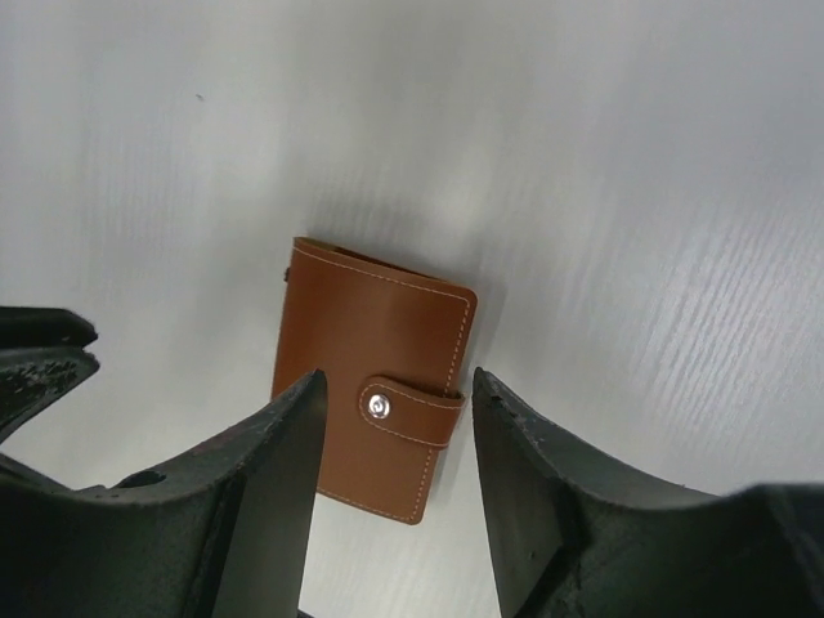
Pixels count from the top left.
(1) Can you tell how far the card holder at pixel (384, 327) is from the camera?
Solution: 191 millimeters
